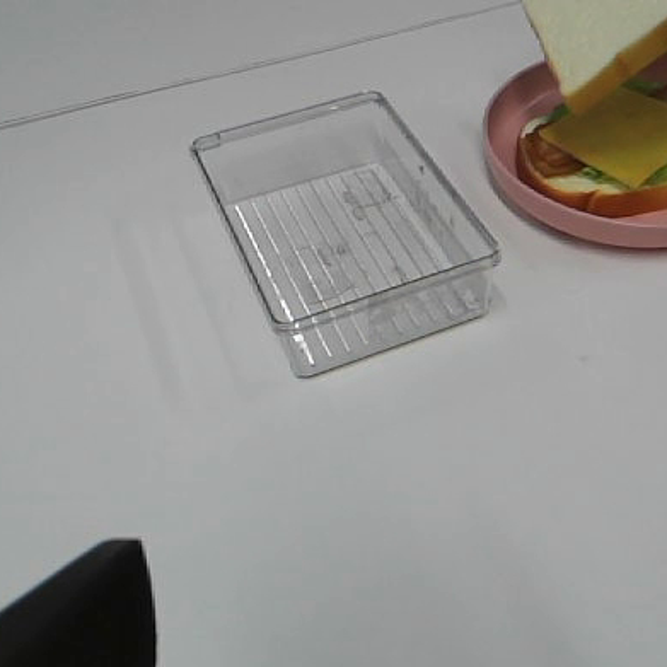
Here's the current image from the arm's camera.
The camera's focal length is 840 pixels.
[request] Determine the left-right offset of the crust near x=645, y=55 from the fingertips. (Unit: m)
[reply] 0.128 to the right
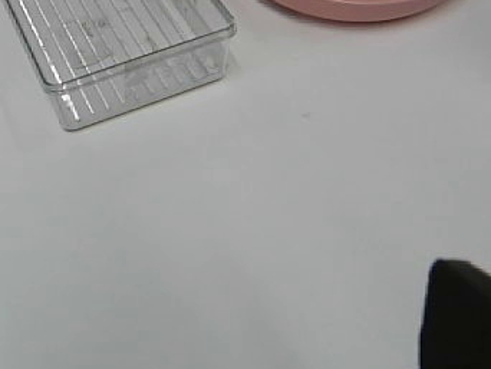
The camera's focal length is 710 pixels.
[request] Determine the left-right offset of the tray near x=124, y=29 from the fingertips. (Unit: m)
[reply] 0.037 to the left
